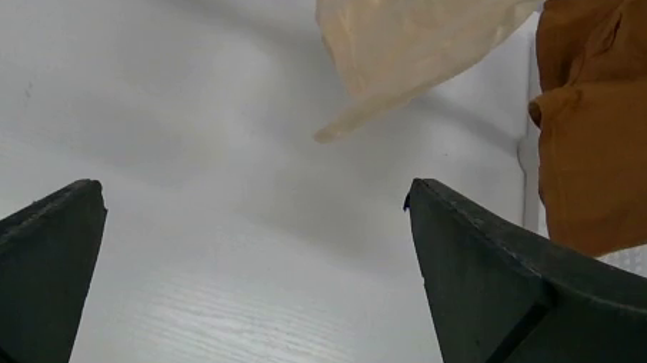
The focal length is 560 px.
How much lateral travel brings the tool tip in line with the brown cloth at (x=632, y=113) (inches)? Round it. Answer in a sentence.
I need to move sideways to line up with the brown cloth at (x=632, y=113), and the move is 10 inches right.
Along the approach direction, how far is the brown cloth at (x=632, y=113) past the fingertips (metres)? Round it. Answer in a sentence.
In the gripper's forward direction, the gap from the tips to the brown cloth at (x=632, y=113) measures 0.18 metres.
